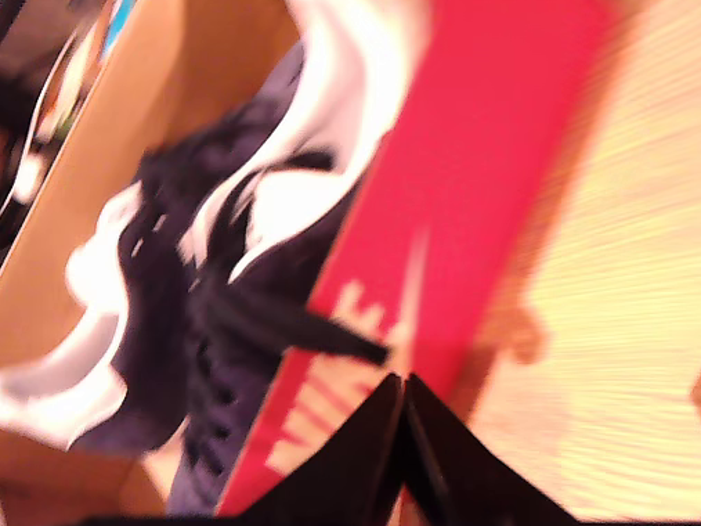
depth order point <100, 445> vs point <693, 402> - farther: Point <100, 445>
lens-to-point <145, 104> distance: 35 centimetres
point <230, 74> distance from lens: 37 centimetres
